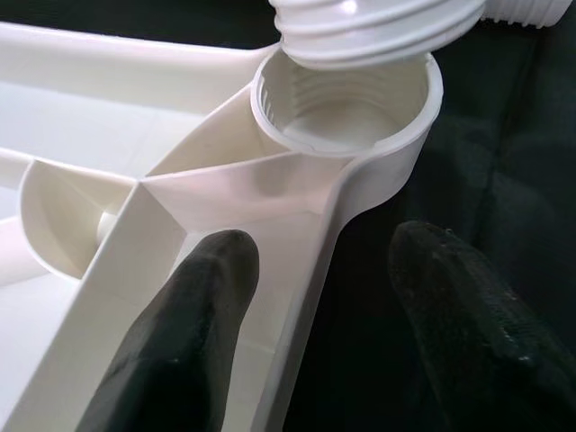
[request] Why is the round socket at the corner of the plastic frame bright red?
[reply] The round socket isn't red; it is white.
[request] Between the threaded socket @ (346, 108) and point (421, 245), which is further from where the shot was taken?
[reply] the threaded socket @ (346, 108)
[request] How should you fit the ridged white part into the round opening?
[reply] Line it up straight, then twist gently.
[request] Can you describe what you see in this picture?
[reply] A white ridged plastic part hovers over a round socket at the corner of a white plastic frame on a dark surface, with two dark gripper fingers in the foreground.
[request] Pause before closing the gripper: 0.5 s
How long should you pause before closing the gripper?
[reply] 0.5 s
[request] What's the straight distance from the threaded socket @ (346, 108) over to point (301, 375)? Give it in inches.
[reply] about 4.0 inches
